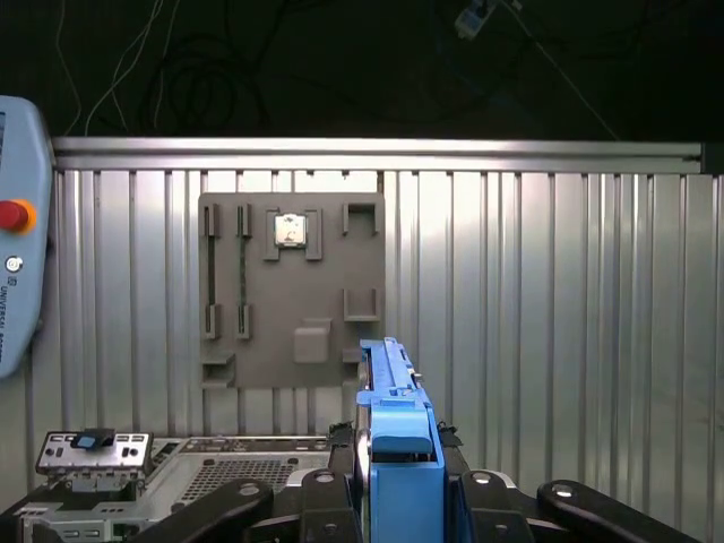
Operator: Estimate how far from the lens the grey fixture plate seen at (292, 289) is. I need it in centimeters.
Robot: 49.6 centimeters from the camera.
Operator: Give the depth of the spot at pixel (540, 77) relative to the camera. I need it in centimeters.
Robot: 134.1 centimeters, roughly.
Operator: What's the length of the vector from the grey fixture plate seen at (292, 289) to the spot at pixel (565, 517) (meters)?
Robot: ~0.417 meters
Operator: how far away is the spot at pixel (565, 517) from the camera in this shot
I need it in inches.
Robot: The spot at pixel (565, 517) sits about 3.9 inches away.
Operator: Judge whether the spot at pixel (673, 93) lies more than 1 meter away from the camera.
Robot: yes
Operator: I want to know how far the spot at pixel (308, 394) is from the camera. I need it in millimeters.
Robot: Approximately 508 millimeters.
